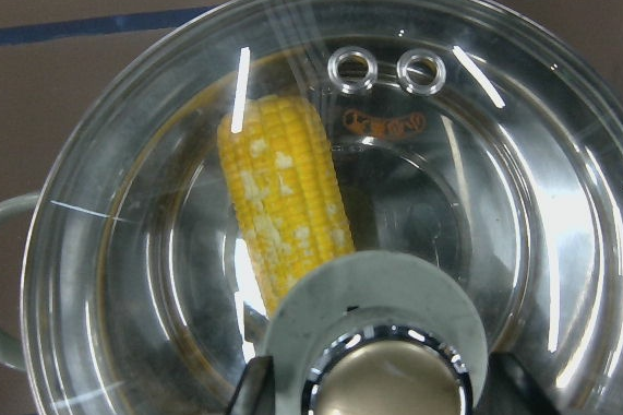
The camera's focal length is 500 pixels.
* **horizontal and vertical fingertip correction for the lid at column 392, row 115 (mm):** right 12 / up 89
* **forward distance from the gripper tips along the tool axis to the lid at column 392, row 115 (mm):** 99
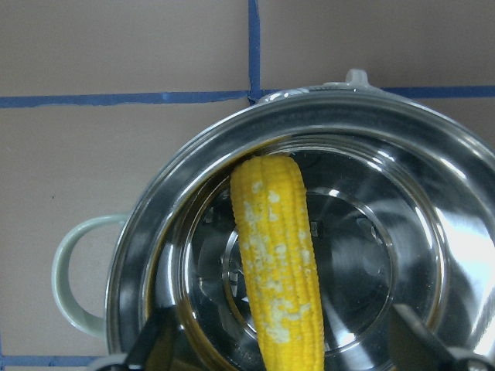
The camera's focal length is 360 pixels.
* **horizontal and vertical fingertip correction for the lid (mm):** right 93 / up 52
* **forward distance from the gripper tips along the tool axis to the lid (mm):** 96
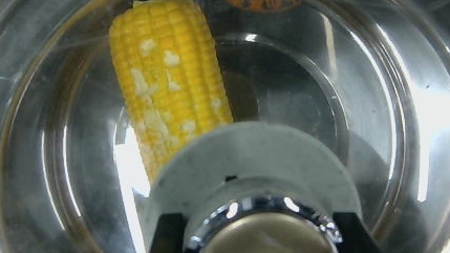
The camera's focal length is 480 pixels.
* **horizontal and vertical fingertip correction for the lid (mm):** right 62 / up 66
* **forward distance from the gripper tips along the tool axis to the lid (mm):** 100
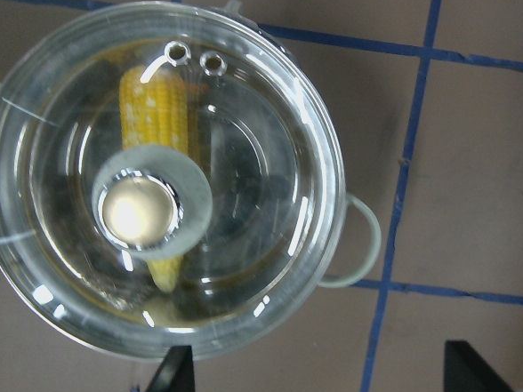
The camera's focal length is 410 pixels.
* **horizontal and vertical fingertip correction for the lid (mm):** left 75 / up 63
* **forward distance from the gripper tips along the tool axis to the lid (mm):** 73
